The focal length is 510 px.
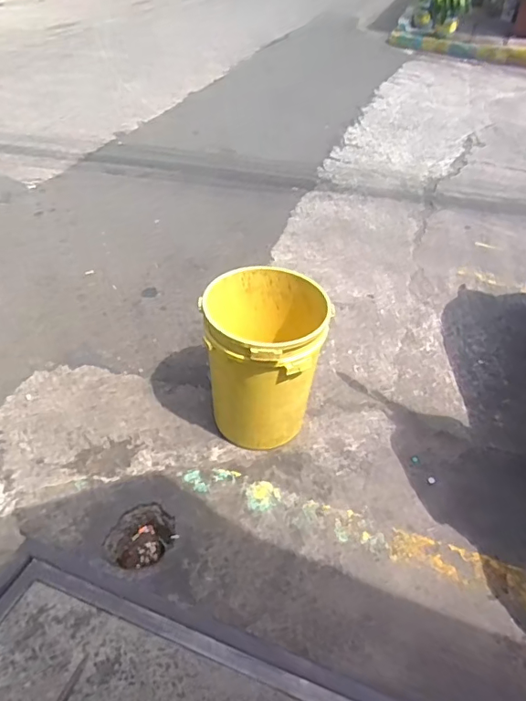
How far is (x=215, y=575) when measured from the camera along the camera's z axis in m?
1.622

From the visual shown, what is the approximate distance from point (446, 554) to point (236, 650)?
741 millimetres

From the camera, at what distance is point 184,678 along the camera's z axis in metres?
1.400

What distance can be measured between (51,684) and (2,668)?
145 mm

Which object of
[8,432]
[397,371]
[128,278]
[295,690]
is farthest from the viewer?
[128,278]

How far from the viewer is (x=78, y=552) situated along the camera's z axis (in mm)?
1658

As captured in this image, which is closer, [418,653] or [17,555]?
[418,653]

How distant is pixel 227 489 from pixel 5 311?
1.409m

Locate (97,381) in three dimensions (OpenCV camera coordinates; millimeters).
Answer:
(-711, 131, 2194)

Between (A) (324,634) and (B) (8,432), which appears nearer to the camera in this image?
(A) (324,634)

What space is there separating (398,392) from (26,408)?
156.6 cm

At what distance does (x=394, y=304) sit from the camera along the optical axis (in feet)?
8.659

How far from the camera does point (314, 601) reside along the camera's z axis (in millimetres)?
1583

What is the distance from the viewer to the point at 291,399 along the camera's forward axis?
179.8 cm

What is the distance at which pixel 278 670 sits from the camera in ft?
4.651

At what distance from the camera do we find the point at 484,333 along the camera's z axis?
8.223 feet

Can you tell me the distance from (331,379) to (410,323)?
0.573 meters

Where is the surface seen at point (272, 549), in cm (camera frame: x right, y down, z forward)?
(3.1, 65.4, 167.7)

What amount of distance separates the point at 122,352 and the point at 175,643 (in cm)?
124.4

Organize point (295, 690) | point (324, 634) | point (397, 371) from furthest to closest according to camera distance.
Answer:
point (397, 371), point (324, 634), point (295, 690)

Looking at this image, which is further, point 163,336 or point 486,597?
point 163,336

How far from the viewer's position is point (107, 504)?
179.5 centimetres

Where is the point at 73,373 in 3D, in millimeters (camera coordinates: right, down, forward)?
(-822, 101, 2219)
